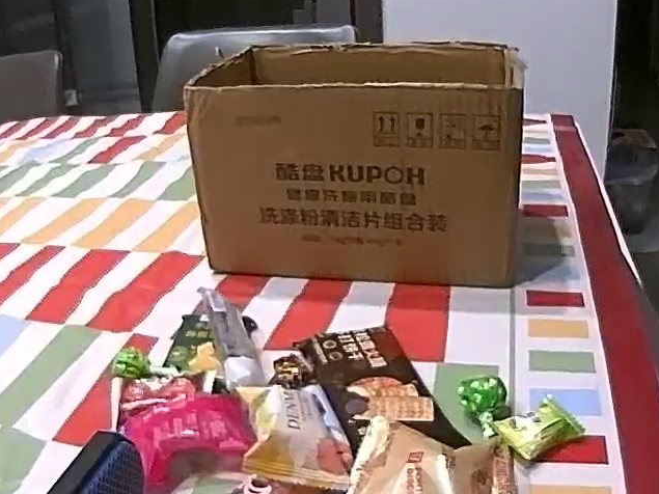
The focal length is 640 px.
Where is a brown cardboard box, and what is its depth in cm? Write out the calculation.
Location: (307, 142)
Endpoints: (192, 154), (519, 166)
Span in pixels = √((519 − 192)² + (166 − 154)²) = 327 px
True span ≈ 22.7 cm
Distance = focal length × true span / span in pixels = 640 × 22.7 / 327 = 44.4 cm
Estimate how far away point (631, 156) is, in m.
2.118
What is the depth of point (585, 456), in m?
0.310
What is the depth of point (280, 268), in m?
0.476
